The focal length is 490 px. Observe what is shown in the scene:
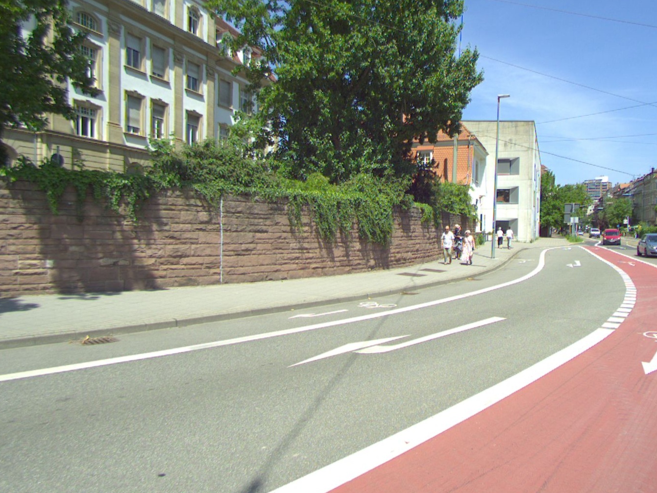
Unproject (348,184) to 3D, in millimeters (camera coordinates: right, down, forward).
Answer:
(810, -2324, 18917)

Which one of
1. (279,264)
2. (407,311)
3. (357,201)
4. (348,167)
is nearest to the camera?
(407,311)

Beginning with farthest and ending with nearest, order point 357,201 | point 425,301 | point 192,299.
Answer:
point 357,201
point 425,301
point 192,299

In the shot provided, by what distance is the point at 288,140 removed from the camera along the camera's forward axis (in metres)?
27.9

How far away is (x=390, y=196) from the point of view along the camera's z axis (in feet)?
58.3

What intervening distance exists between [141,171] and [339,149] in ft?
41.2

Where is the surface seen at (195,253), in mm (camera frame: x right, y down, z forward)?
(-3257, 170, 12168)

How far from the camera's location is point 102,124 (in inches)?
1258

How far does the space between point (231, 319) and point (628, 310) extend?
7637 mm

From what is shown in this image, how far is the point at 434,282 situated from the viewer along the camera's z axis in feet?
48.4

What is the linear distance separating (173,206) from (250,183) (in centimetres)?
234

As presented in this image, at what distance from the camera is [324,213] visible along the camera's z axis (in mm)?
14731

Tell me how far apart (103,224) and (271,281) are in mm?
4347

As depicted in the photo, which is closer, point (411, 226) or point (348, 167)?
point (411, 226)

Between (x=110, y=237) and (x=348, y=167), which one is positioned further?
(x=348, y=167)

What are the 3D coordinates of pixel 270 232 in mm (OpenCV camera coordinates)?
(-1575, -390, 13547)

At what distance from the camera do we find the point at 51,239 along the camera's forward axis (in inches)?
410

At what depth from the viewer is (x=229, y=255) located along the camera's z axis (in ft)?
41.8

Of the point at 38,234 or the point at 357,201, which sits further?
the point at 357,201

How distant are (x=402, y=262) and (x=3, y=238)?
13.0 m

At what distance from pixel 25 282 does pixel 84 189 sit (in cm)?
213

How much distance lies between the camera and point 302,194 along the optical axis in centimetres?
1419

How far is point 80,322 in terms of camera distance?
797cm
